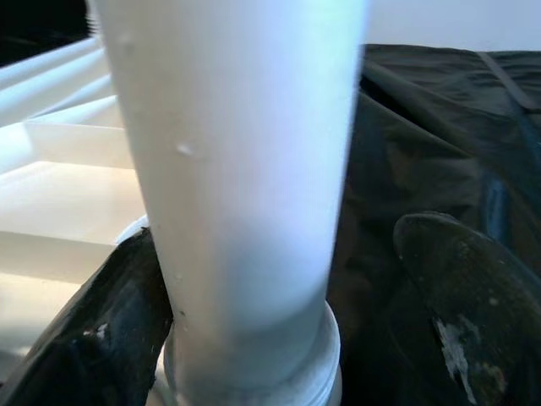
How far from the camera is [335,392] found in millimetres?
91

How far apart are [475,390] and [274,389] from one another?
41mm

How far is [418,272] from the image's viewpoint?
0.084m

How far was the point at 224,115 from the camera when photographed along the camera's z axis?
49mm

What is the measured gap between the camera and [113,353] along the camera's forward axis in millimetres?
60

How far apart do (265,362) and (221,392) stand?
1.4cm

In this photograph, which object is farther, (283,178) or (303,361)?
(303,361)

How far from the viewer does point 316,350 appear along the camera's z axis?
0.269 feet

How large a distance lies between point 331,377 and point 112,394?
0.049 meters

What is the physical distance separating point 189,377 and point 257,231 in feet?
0.151

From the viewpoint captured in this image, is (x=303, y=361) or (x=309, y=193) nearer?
(x=309, y=193)

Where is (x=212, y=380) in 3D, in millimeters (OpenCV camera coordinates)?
(-13, 40, 75)

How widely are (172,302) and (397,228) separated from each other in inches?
2.45

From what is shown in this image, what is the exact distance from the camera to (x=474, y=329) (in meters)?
0.065

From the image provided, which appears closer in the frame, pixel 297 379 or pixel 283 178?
pixel 283 178

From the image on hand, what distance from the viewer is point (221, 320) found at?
0.214ft

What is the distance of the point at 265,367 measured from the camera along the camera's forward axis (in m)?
0.073

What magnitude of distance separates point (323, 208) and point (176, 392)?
6.1 cm

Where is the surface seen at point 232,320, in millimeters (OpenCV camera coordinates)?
(-7, 23, 65)

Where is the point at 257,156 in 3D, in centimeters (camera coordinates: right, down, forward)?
(-0.2, -0.6, 5.1)

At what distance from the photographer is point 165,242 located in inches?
2.44
